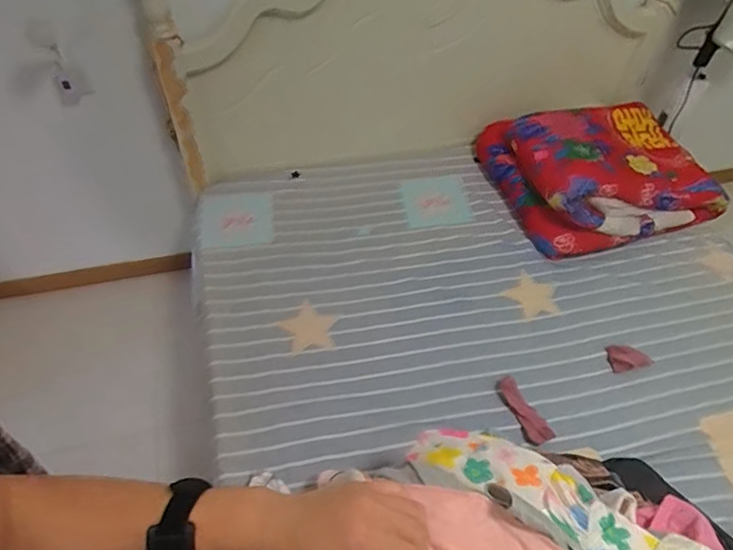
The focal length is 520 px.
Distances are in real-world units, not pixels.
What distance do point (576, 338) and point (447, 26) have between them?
954mm

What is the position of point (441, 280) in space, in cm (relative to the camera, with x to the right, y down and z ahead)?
(21.1, 1.5, 146.1)

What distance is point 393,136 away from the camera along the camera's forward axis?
1.73 meters

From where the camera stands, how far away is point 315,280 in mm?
1412

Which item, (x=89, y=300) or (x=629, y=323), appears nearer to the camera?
(x=629, y=323)

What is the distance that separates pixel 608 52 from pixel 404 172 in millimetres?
786

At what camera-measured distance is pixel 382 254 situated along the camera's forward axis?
4.915ft

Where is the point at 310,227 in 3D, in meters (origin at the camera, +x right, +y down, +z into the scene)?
(-0.173, -0.146, 1.584)

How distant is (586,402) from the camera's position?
3.943ft

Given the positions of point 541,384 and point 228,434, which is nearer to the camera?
point 228,434

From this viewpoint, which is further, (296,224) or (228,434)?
(296,224)

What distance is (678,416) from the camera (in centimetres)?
118.8

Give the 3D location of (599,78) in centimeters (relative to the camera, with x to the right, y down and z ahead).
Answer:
(80.2, -67.7, 178.6)

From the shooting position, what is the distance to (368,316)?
134.9 cm

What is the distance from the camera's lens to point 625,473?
1.02 m

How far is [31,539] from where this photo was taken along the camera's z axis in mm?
361

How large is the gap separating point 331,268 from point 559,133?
0.79m

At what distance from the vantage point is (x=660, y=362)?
129.3 centimetres

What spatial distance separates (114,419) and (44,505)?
4.514 feet

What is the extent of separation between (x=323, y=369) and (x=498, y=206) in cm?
80.2

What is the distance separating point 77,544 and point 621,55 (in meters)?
1.96

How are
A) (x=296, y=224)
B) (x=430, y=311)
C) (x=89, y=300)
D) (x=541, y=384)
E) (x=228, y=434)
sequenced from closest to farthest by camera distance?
(x=228, y=434), (x=541, y=384), (x=430, y=311), (x=296, y=224), (x=89, y=300)

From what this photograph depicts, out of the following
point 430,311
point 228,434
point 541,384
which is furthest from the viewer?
point 430,311
